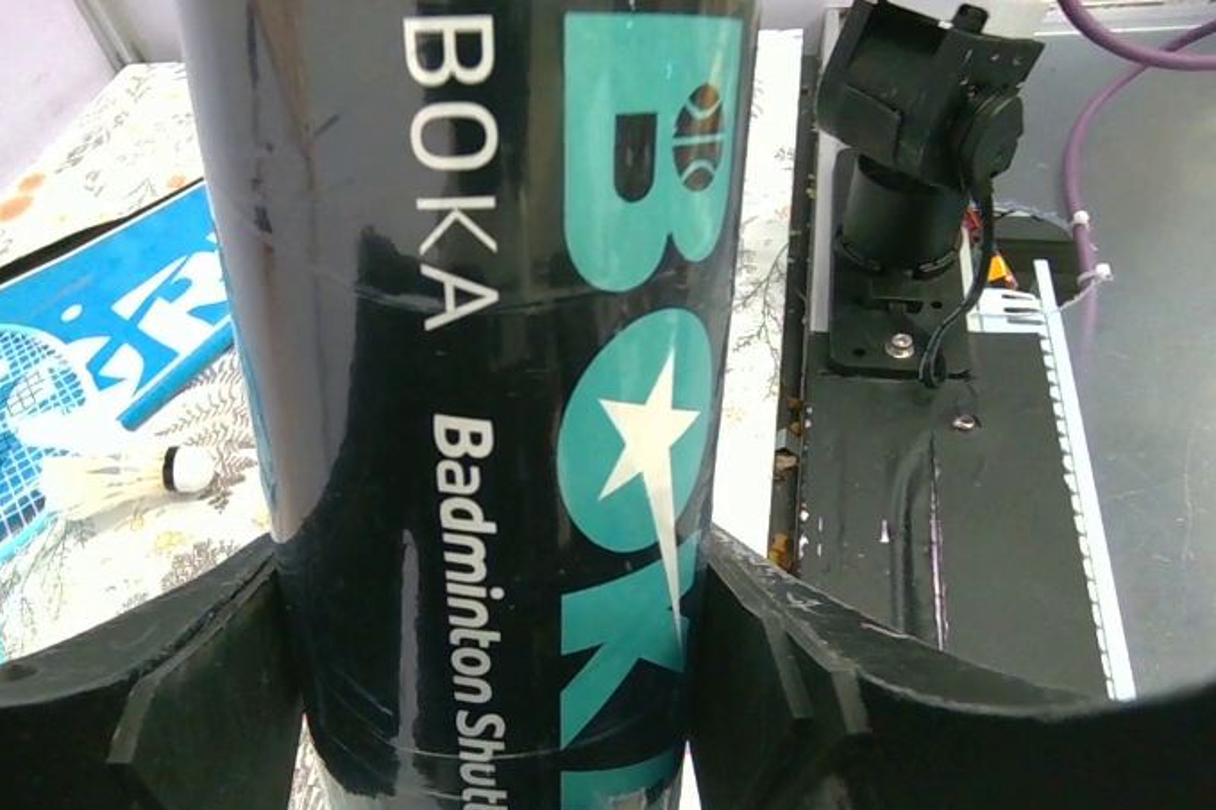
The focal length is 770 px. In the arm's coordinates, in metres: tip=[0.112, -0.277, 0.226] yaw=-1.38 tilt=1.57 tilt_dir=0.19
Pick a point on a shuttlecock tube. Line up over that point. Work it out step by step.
Shuttlecock tube: at (469, 152)
Spot straight below the gripper: (606, 808)
Gap right in the image ~ 0.014 m (as if seen from straight overhead; perspective puts the point's pixel left of the landing spot)
Gap up in the image ~ -0.021 m (as if seen from straight overhead; perspective puts the point's pixel above the landing spot)
Image right, in the arm's axes = (cos(yaw), sin(yaw)) = (cos(-1.38), sin(-1.38)) = (0.190, -0.982)
Image up, in the arm's axes = (-sin(yaw), cos(yaw)) = (0.982, 0.190)
Move = gap right * image right + gap up * image up = 0.014 * (0.190, -0.982) + (-0.021) * (0.982, 0.190) = (-0.018, -0.018) m
Goal = tip + move = (0.112, -0.277) + (-0.018, -0.018) = (0.094, -0.295) m
Distance to move = sqrt((-0.018)**2 + (-0.018)**2) = 0.025 m
Lined up to begin with (within 0.02 m)? 0.025 >= 0.02, so no
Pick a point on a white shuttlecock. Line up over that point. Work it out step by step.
White shuttlecock: at (90, 483)
Spot straight below the gripper: (606, 808)
Gap right in the image ~ -0.268 m
Gap up in the image ~ 0.168 m
Image right, in the arm's axes = (cos(yaw), sin(yaw)) = (cos(-1.38), sin(-1.38)) = (0.190, -0.982)
Image up, in the arm's axes = (-sin(yaw), cos(yaw)) = (0.982, 0.190)
Move = gap right * image right + gap up * image up = -0.268 * (0.190, -0.982) + 0.168 * (0.982, 0.190) = (0.114, 0.295) m
Goal = tip + move = (0.112, -0.277) + (0.114, 0.295) = (0.226, 0.018) m
Distance to move = sqrt(0.114**2 + 0.295**2) = 0.316 m
Lined up to begin with (within 0.02 m)? 0.316 >= 0.02, so no
